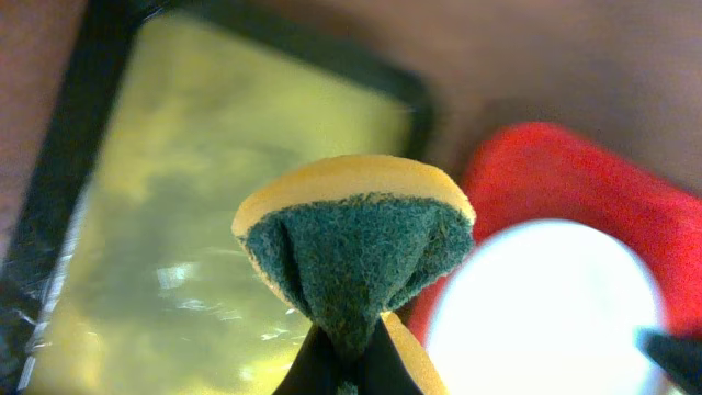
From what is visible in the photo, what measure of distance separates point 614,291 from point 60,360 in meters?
0.385

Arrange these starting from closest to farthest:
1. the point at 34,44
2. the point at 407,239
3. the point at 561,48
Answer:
the point at 407,239 → the point at 34,44 → the point at 561,48

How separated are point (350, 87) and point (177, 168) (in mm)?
119

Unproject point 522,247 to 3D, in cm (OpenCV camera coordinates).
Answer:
(12.5, 3.6, 26.2)

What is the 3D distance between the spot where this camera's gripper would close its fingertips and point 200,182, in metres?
0.159

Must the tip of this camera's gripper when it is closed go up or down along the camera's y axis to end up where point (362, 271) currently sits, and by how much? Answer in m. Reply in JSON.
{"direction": "up", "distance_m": 0.019}

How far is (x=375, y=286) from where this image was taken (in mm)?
72

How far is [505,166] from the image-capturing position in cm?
25.6

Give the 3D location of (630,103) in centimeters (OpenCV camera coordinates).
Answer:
(21.7, -7.4, 27.7)

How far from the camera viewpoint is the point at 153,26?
0.206 meters

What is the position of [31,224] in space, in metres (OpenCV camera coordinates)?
(-0.177, 0.014, 0.193)

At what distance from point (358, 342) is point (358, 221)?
1.01 inches

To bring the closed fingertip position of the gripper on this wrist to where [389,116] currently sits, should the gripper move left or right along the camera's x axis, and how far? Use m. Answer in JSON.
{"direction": "right", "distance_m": 0.025}

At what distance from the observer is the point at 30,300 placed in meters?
0.199

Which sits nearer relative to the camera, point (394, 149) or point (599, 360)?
point (394, 149)

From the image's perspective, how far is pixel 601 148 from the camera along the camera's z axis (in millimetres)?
273

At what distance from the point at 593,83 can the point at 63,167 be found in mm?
358

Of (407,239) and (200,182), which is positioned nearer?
(407,239)

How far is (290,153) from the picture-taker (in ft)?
0.743

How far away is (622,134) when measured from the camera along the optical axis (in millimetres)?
277

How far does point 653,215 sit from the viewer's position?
28.4 centimetres

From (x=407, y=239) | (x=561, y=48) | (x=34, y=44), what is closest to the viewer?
(x=407, y=239)

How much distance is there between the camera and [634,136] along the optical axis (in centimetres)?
27.9

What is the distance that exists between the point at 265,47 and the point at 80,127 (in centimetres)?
11.4

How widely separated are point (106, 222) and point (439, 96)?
22.4 cm

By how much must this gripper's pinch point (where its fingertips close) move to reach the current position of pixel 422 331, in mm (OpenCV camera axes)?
(50, 60, 155)
